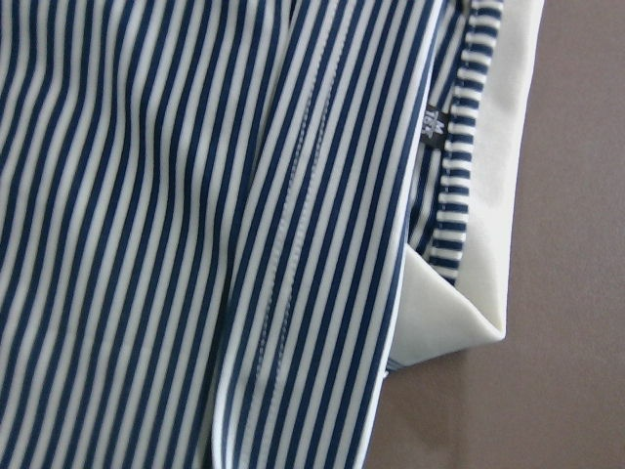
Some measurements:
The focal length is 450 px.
What's the distance from my viewpoint to the spot at pixel (x=317, y=406) in centimeters? A rough figure will do.
Answer:
15 centimetres.
how far away is the spot at pixel (x=231, y=228) from the camera in this shot
(in centimeters) A rough figure will do.
Answer:
15 centimetres.
Between the spot at pixel (x=62, y=239) and the spot at pixel (x=231, y=228), how far is it in centimeters? A rough figure will do.
Answer:
6 centimetres.
Give me the direct distance from the spot at pixel (x=474, y=89) to the spot at pixel (x=590, y=180). (in centimeters) A rough figure will do.
Answer:
6 centimetres.
the depth at the spot at pixel (x=474, y=89) in centimeters? A rough figure will do.
Answer:
17 centimetres.
